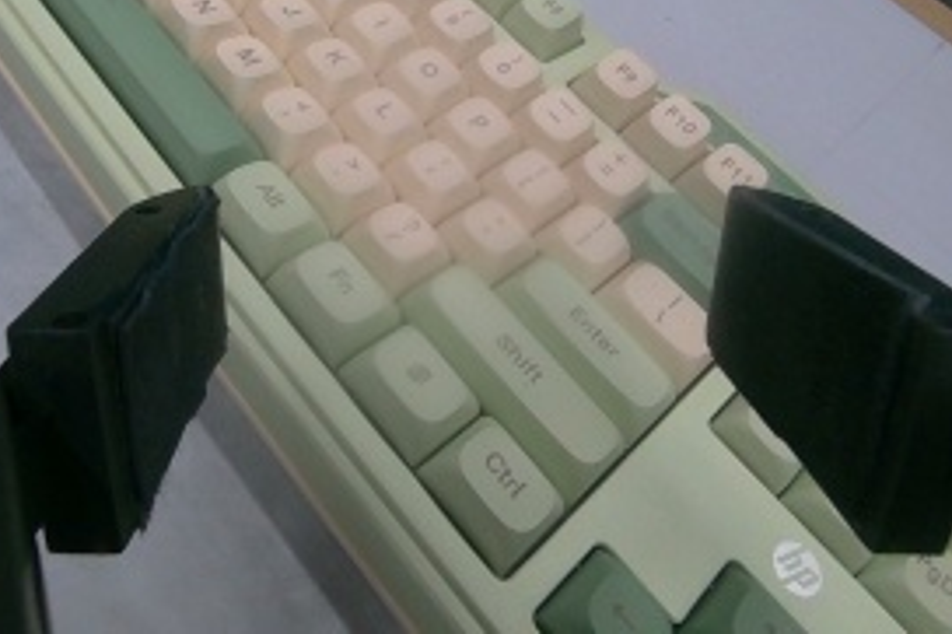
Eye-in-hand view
Horizontal direction for moving the keyboard at 267,26 to the Ctrl key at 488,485? (left/right)
(A) left (B) right
=> (B) right
Looking through the camera, how would the green space bar at 183,117 have to move, left/right, up/down and forward/back, to end up at the Ctrl key at 488,485?
(A) right 0.062 meters, up 0.068 meters, back 0.030 meters (B) right 0.062 meters, down 0.068 meters, back 0.030 meters (C) left 0.062 meters, up 0.068 meters, back 0.030 meters (D) left 0.062 meters, down 0.068 meters, back 0.030 meters
=> (B) right 0.062 meters, down 0.068 meters, back 0.030 meters
Does the Ctrl key come in narrower than 0.049 meters?
(A) No (B) Yes
=> (B) Yes
